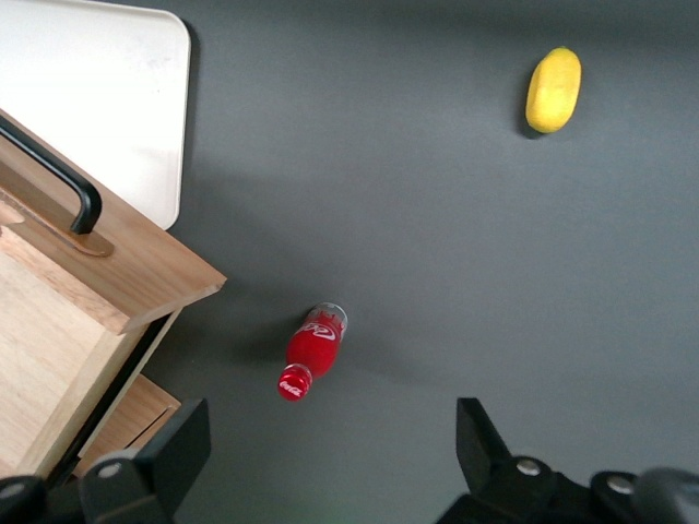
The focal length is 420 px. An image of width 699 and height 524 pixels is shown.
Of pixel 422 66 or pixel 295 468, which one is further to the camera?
pixel 295 468

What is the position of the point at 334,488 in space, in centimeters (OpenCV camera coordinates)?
(-2.9, 32.9, 60.9)

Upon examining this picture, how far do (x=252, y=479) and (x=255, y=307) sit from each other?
0.877 ft

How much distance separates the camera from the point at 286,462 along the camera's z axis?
60.9 cm

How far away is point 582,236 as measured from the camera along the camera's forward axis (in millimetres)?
514

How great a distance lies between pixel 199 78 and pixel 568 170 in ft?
1.532

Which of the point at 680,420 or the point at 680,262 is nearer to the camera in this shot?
the point at 680,262

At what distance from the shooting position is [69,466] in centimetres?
34.1

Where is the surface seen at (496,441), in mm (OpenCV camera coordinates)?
(37, 47, 110)

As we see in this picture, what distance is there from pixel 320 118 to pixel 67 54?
33.7 centimetres

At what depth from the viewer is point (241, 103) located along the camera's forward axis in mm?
524

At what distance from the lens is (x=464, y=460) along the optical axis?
0.415ft

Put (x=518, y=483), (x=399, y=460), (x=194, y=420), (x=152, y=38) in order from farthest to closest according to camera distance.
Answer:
(x=399, y=460) > (x=152, y=38) > (x=194, y=420) > (x=518, y=483)

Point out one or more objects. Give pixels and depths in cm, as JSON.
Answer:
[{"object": "red cap", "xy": [294, 382], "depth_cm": 38.8}]

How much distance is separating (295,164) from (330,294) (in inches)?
6.82

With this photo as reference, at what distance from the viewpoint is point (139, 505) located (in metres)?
0.081

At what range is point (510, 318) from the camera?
1.771 ft

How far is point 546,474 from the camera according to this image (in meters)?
0.093
